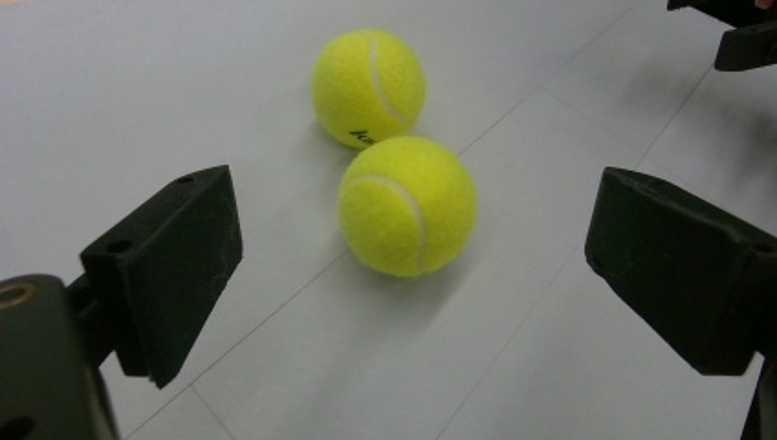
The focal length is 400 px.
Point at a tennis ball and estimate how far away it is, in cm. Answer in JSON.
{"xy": [367, 74], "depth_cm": 20.2}
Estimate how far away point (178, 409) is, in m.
0.164
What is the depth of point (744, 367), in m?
0.067
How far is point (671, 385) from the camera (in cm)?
20.1
